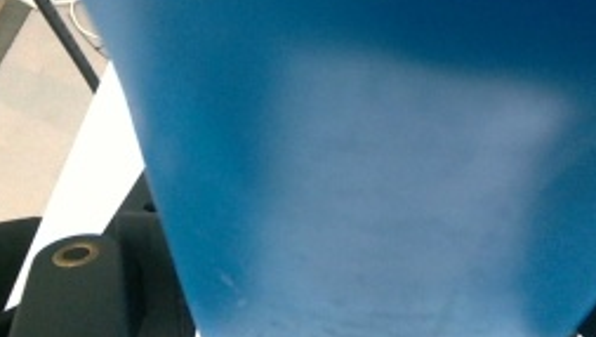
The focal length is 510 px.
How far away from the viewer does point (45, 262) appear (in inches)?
2.78

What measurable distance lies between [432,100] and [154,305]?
2.36 inches

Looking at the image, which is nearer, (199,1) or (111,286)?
(199,1)

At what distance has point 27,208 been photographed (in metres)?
1.122

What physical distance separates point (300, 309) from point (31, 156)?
130.9 centimetres

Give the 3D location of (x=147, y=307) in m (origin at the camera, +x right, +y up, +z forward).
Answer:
(-0.024, -0.022, 0.082)

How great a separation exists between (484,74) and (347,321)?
0.123 ft

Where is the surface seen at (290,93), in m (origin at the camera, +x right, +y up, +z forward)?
(-0.001, 0.006, 0.042)

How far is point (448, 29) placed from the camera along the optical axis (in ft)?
0.122

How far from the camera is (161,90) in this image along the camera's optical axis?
0.047m

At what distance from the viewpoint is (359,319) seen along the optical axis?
2.53 inches

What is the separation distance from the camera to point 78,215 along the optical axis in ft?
1.076

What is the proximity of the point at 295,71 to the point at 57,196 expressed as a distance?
33.7 cm

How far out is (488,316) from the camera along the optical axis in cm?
6.4

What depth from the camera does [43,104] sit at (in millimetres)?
1311

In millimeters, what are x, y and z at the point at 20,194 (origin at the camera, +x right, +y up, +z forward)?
(-629, -58, 1144)

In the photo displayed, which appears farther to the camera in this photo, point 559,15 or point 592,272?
point 592,272

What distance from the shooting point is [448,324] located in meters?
0.064

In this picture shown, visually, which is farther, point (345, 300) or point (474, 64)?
point (345, 300)
